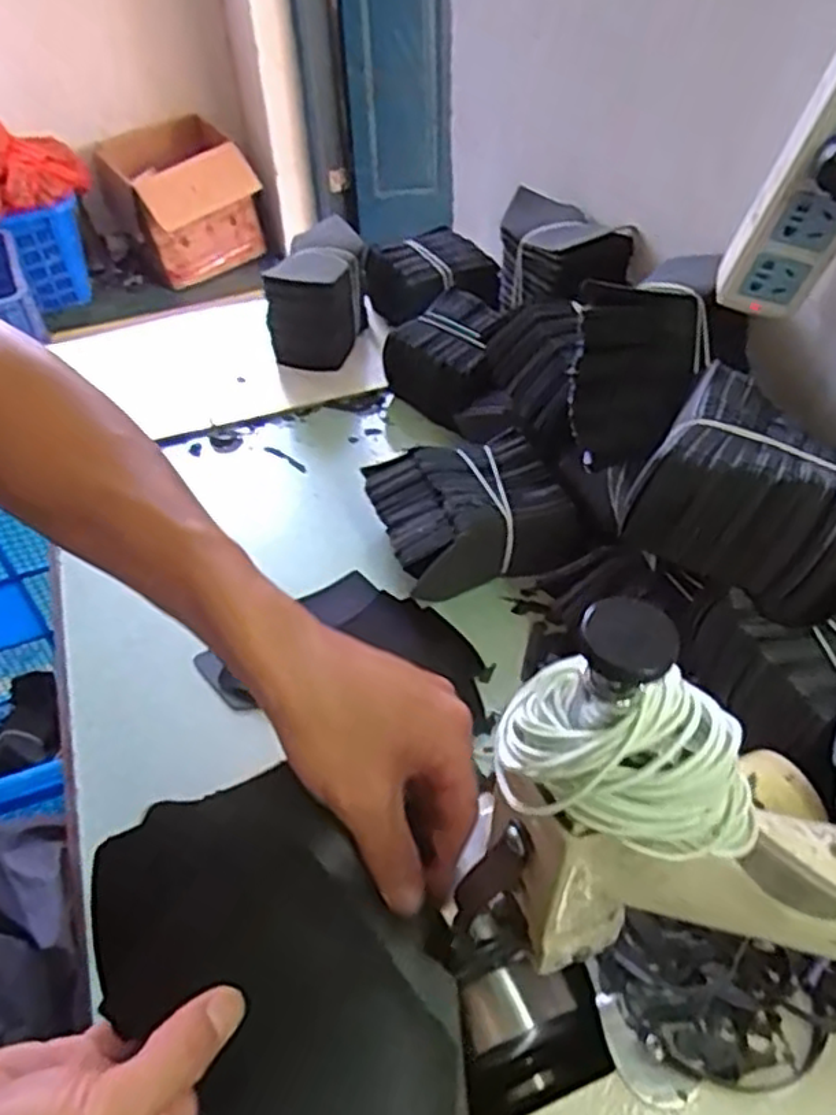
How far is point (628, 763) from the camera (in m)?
0.208
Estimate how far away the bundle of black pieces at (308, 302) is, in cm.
89.5
